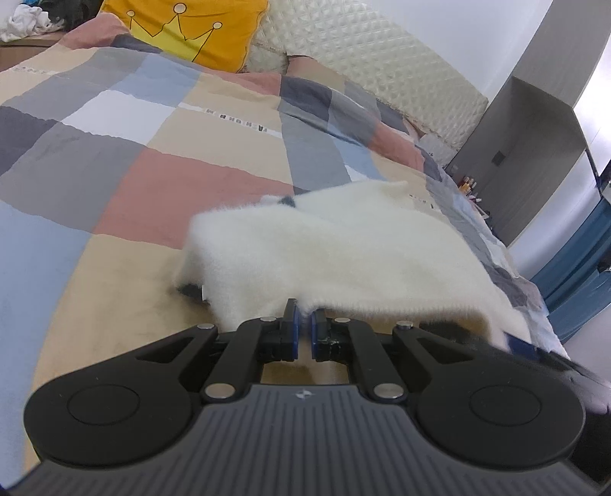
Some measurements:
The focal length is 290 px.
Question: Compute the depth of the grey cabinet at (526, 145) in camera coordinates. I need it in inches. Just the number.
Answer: 52.9

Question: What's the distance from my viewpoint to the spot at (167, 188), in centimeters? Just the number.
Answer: 31.9

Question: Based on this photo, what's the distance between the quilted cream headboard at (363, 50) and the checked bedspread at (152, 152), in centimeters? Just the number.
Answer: 105.1

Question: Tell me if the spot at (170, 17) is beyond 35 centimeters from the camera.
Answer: Yes.

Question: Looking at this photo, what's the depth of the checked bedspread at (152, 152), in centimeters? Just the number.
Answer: 35.8

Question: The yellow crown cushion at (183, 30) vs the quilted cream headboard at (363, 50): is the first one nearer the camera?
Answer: Yes.

